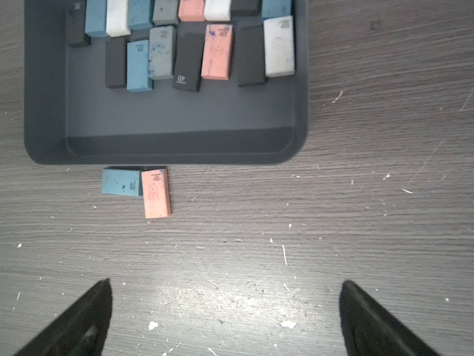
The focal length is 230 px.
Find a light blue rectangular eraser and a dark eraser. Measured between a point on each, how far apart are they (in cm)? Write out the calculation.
Light blue rectangular eraser: pixel (96, 4), depth ≈ 24.8 cm
Dark eraser: pixel (191, 43), depth ≈ 22.2 cm
Difference in the image plane ≈ 11.7 cm
Depth difference = 24.8 − 22.2 = 2.6 cm
Total distance = √(difference in the image plane² + depth difference²) = √(11.7² + 2.6²) = 12.0 cm
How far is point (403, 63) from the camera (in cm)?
19.0
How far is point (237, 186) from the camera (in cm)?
22.1
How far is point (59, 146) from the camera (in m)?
0.260
